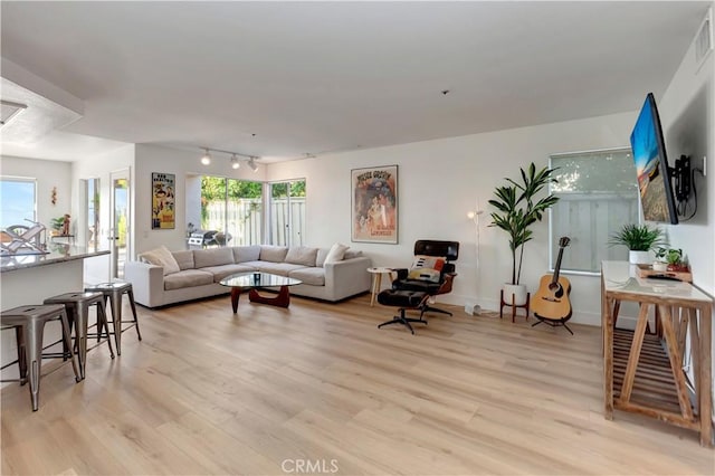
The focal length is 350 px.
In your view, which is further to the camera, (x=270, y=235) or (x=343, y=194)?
(x=270, y=235)

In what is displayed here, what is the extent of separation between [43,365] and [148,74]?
2.75 meters

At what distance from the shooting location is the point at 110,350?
3.32 meters

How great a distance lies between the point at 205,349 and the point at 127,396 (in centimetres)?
96

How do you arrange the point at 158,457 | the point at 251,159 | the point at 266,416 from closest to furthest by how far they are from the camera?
the point at 158,457 → the point at 266,416 → the point at 251,159

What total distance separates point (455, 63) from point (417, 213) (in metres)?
3.11

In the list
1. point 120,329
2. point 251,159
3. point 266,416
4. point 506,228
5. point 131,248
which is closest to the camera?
point 266,416

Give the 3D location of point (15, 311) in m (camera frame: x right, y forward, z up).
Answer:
(-2.47, 2.49, -0.53)

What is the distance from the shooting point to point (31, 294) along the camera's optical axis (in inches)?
115

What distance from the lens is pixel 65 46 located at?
2.54m

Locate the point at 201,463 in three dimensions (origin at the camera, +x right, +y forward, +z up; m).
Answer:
(-0.83, 1.84, -1.20)

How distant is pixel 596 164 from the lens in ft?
14.6

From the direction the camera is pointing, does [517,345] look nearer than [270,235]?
Yes

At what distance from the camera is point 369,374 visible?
2.93 meters

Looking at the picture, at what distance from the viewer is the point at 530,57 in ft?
9.05

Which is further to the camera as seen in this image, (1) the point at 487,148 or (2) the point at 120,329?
(1) the point at 487,148

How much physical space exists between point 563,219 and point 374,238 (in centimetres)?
295

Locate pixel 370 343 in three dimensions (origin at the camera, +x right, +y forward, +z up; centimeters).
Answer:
(14, 370, -113)

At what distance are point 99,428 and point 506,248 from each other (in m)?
4.80

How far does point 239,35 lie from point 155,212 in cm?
460

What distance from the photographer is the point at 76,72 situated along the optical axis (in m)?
2.97

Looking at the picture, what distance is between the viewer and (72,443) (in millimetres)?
2018

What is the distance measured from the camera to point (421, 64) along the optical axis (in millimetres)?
2875
